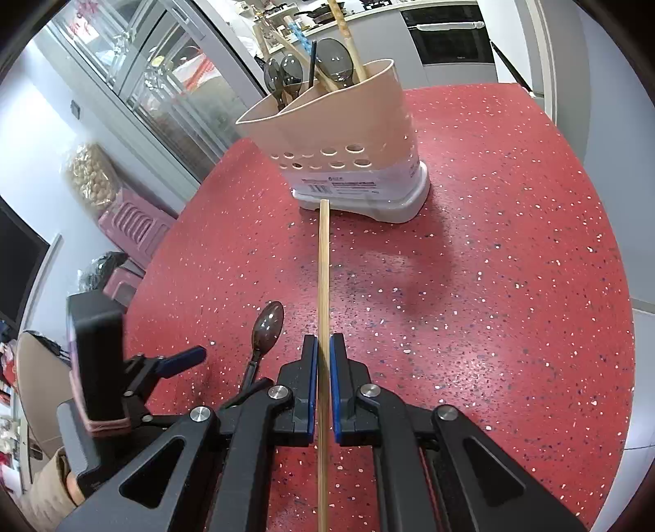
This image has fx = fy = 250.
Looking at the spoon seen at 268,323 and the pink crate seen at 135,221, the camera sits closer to the spoon.
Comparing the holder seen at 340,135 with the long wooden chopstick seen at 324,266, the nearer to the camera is the long wooden chopstick.
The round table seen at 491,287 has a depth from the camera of fifteen centimetres.
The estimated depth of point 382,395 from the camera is eight centimetres.
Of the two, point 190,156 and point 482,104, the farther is point 190,156.
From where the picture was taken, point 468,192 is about twenty centimetres away.
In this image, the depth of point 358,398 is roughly eight centimetres.
